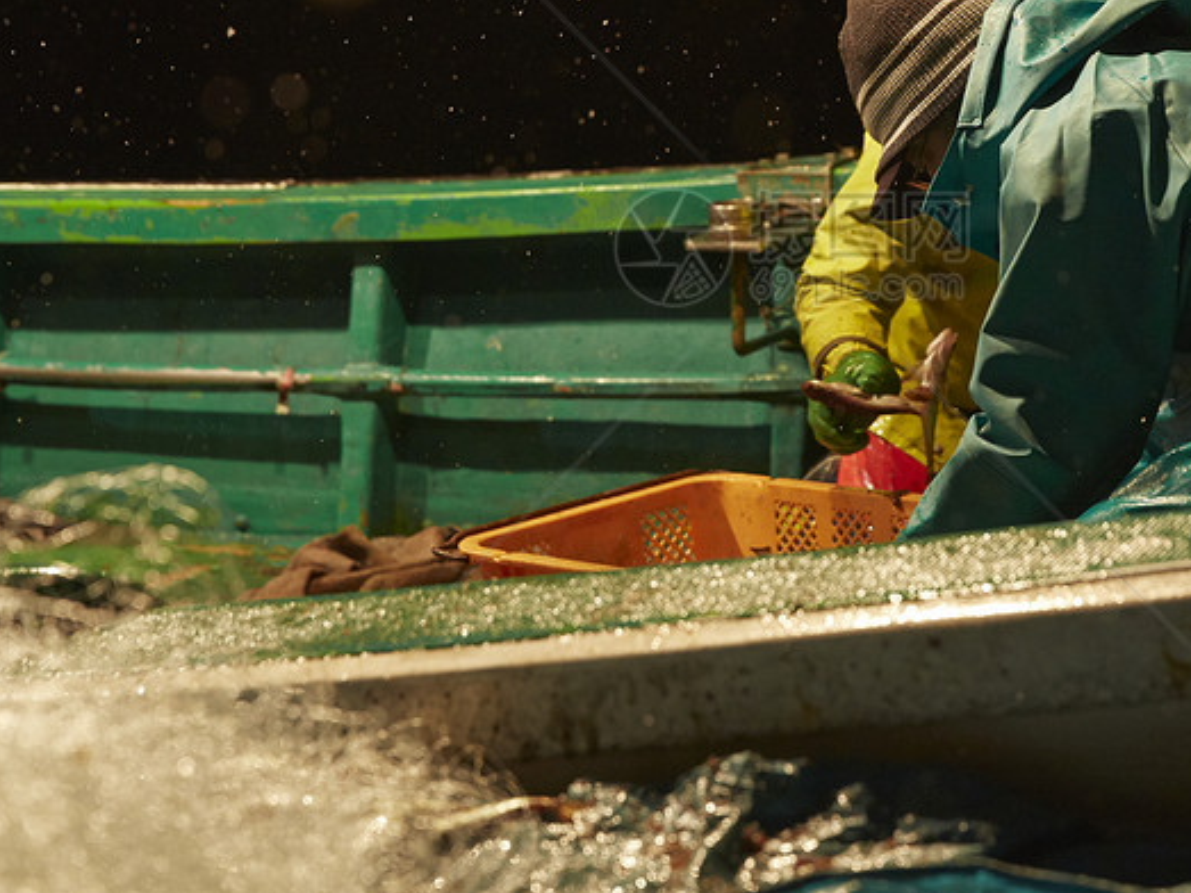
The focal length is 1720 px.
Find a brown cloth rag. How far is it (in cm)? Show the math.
Location: (365, 563)
Endpoints: (242, 595), (470, 563)
Apparent size = √((470 − 242)² + (595 − 563)²) = 230 px
Real size ≈ 28.6 cm
Distance = focal length × real size / apparent size = 1720 × 28.6 / 230 = 213.9 cm
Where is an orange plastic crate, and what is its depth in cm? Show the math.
Location: (686, 522)
Endpoints: (440, 550), (914, 504)
Apparent size = √((914 − 440)² + (550 − 504)²) = 476 px
Real size ≈ 60.9 cm
Distance = focal length × real size / apparent size = 1720 × 60.9 / 476 = 220.1 cm
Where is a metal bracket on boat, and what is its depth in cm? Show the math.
Location: (759, 244)
Endpoints: (745, 351), (766, 194)
Apparent size = √((766 − 745)² + (351 − 194)²) = 158 px
Real size ≈ 26.3 cm
Distance = focal length × real size / apparent size = 1720 × 26.3 / 158 = 286.3 cm
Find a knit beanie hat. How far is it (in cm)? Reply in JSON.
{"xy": [912, 48], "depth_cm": 182.4}
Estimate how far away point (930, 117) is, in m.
1.809
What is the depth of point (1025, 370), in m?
1.513
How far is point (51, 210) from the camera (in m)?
3.233
